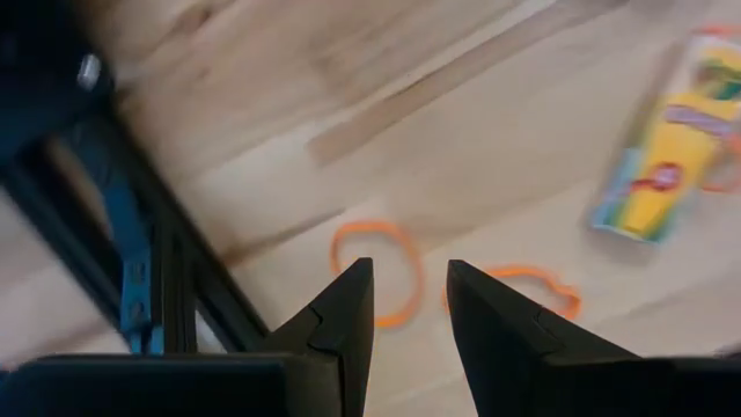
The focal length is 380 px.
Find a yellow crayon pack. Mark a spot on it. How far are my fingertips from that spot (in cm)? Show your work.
Where the fingertips would meet: at (407, 277), depth ≈ 11.0 cm
Yellow crayon pack: at (686, 132), depth ≈ 17.7 cm
Ahead = object depth − fingertip depth = 17.7 − 11.0 = 6.7 cm
Right of the fingertips ≈ 13.9 cm
Down from the fingertips ≈ -5.7 cm
Total distance = √(ahead² + right² + down²) = √(6.7² + 13.9² + (-5.7)²) = 16.4 cm
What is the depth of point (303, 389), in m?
0.041
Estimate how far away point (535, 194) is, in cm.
20.7
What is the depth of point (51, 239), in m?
0.210
